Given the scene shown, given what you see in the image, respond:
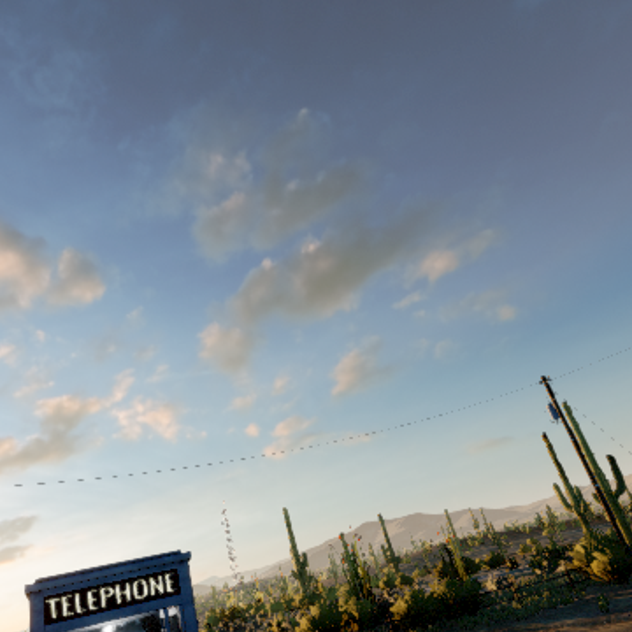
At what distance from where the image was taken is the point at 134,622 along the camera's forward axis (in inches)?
163

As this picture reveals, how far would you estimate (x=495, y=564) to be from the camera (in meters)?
68.7

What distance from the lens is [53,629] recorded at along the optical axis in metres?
3.15

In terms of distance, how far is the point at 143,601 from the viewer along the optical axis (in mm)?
3416

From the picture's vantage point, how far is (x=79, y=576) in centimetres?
332

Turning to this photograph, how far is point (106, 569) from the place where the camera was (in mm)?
3394

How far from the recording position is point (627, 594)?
64.7 feet

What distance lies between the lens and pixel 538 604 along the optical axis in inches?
808

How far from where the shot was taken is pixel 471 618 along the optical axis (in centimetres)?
1960
